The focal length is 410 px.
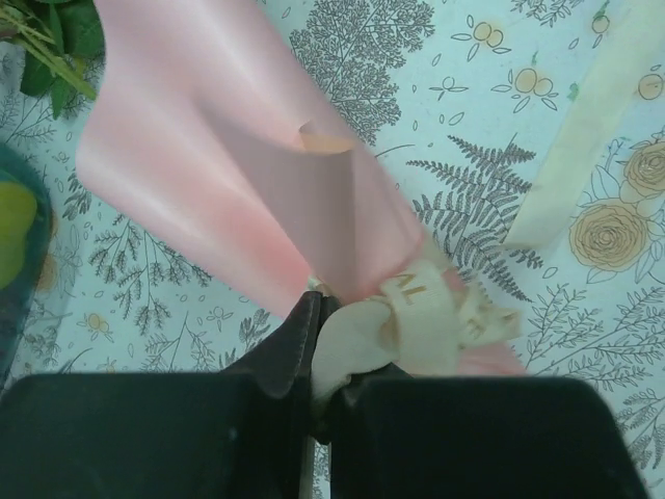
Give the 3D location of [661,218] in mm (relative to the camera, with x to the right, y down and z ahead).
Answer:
(184, -19, 220)

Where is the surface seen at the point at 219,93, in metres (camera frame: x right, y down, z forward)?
(-0.044, -0.068, 0.171)

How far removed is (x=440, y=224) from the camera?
0.249 meters

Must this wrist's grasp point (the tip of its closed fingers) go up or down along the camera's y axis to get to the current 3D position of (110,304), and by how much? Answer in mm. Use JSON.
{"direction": "down", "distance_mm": 22}

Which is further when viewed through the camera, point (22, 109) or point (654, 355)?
point (22, 109)

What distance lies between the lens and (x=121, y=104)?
6.86 inches

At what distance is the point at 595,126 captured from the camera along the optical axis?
22.0 centimetres

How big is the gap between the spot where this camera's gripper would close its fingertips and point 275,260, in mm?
36

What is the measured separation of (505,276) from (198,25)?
0.209 metres

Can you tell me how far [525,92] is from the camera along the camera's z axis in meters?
0.225

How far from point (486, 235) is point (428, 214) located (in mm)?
36

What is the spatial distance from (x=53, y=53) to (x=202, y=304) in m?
0.202

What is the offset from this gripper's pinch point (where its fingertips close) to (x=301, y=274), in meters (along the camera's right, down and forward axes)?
(-0.008, -0.009, 0.024)

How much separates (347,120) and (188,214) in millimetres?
124

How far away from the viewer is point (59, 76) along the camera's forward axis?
288 millimetres

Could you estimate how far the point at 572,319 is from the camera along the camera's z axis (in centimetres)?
23.9

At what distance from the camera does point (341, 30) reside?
0.800ft

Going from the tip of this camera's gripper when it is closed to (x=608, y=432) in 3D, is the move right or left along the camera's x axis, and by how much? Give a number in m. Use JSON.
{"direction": "right", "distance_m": 0.024}

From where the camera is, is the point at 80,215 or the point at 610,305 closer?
the point at 610,305

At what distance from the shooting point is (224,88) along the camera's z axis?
17.1cm

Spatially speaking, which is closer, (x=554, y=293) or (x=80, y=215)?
(x=554, y=293)

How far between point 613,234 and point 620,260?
1.6 centimetres

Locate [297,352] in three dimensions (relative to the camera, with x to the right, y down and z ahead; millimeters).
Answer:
(-6, 22, 90)

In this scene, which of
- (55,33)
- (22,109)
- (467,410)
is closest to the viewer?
(467,410)

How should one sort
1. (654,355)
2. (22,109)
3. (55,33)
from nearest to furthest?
(654,355) < (55,33) < (22,109)

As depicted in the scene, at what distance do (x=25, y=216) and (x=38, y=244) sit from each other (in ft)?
0.110

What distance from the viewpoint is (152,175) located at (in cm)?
17.7
